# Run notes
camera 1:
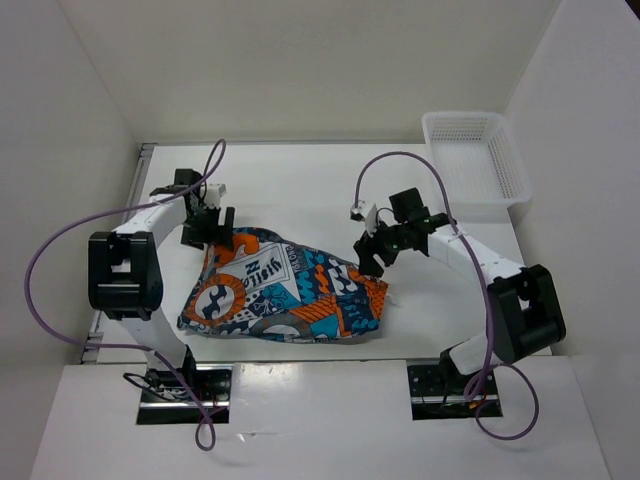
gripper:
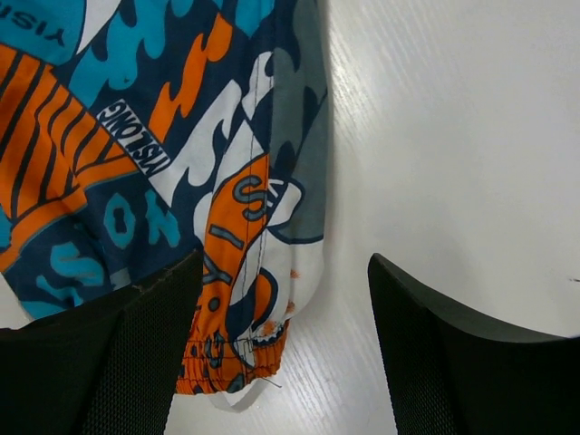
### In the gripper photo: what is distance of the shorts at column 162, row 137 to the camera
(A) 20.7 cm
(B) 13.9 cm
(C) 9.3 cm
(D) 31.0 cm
(A)

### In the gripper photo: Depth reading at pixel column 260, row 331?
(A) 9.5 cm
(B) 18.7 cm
(B)

